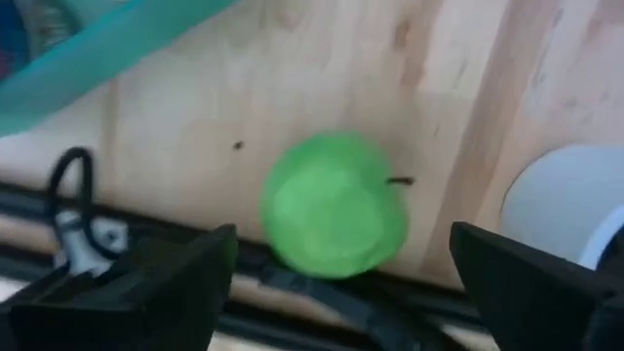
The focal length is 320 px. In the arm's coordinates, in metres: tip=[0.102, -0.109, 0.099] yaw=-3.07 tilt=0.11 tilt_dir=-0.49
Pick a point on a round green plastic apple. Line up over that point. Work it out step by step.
Round green plastic apple: pixel (334, 204)
Where the gripper would land: (344, 195)
Offset right in the image ≈ -0.004 m
Offset up in the image ≈ -0.005 m
Image right, in the arm's axes = (cos(yaw), sin(yaw)) = (cos(-3.07), sin(-3.07)) = (-0.997, -0.072)
Image up, in the arm's axes = (-sin(yaw), cos(yaw)) = (0.072, -0.997)
Move = offset right × image right + offset up × image up = -0.004 × (-0.997, -0.072) + (-0.005) × (0.072, -0.997) = (0.004, 0.005) m
Target = tip + move = (0.102, -0.109) + (0.004, 0.005) = (0.106, -0.104) m
Length of the move = √(0.004² + 0.005²) = 0.006 m
Already lined up (within 0.02 m)? 0.006 < 0.02, so yes
